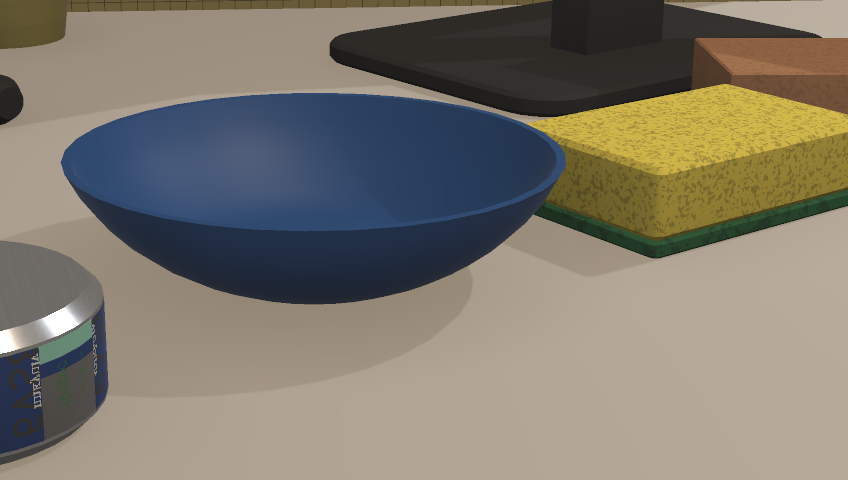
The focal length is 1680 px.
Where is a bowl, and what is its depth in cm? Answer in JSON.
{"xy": [313, 186], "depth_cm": 60.7}
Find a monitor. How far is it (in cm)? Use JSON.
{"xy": [545, 60], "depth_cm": 81.3}
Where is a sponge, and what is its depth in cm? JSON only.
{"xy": [695, 168], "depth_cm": 56.8}
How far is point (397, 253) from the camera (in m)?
0.484
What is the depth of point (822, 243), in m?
0.588
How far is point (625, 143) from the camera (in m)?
0.589
